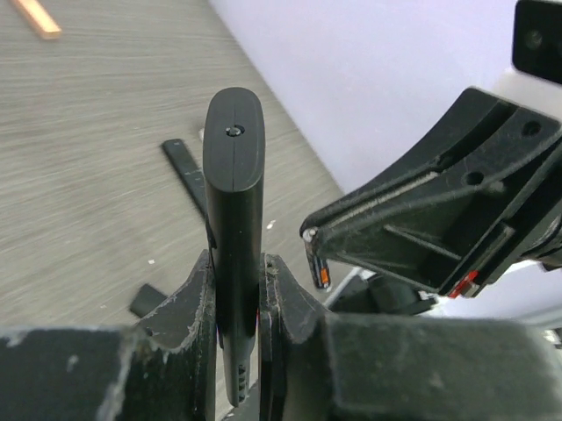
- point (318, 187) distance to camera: 0.801 metres.
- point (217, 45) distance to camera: 0.798 metres.
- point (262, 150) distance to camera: 0.087 metres.
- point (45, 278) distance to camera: 0.351 metres.
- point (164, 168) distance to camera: 0.527 metres.
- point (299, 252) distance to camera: 0.646 metres.
